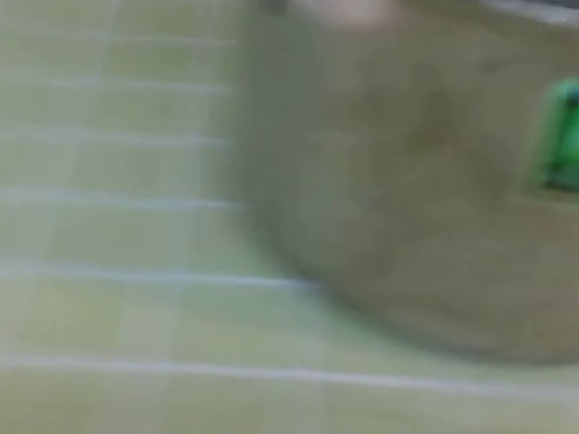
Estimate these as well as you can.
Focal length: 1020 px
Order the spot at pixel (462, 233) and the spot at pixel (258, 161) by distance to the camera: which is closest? the spot at pixel (462, 233)
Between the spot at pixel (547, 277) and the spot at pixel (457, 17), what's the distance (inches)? 4 inches
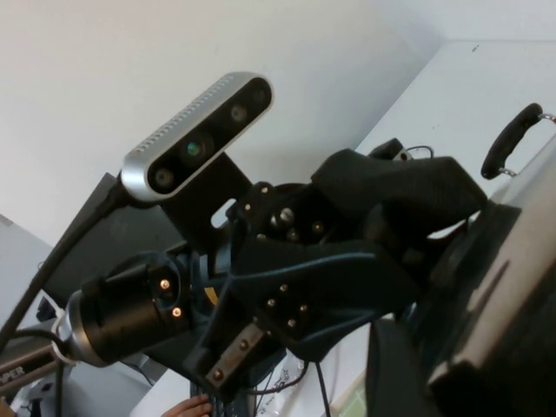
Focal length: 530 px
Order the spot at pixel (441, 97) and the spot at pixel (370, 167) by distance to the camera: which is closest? the spot at pixel (370, 167)
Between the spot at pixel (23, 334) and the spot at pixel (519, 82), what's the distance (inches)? 31 inches
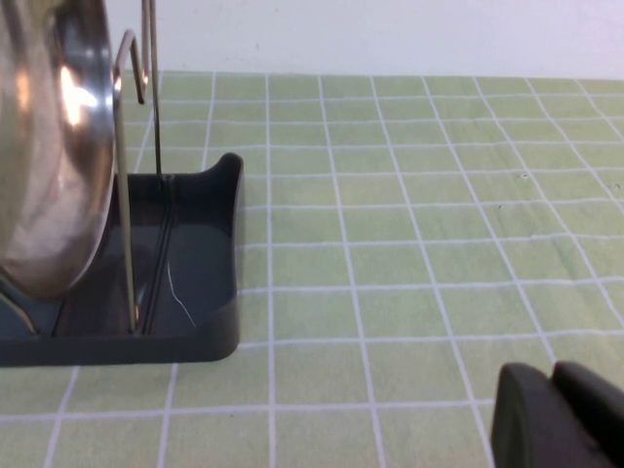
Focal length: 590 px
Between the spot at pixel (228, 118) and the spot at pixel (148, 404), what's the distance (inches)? 11 inches
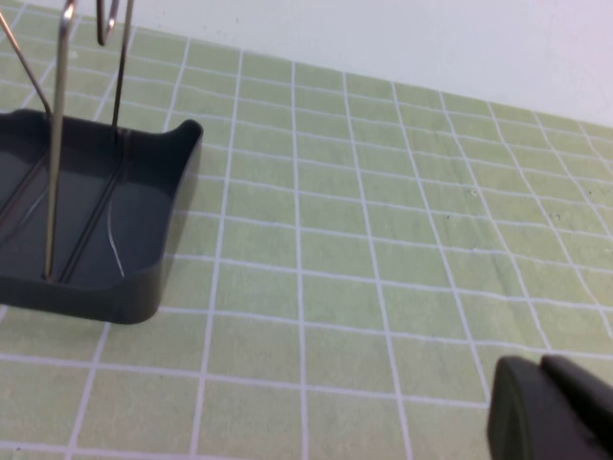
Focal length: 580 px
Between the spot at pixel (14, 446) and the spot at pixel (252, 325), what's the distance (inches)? 5 inches
